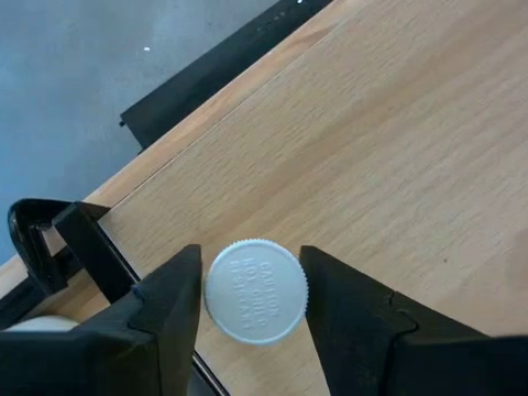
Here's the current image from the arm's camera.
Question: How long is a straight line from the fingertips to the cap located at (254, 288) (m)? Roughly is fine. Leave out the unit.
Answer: 0.02

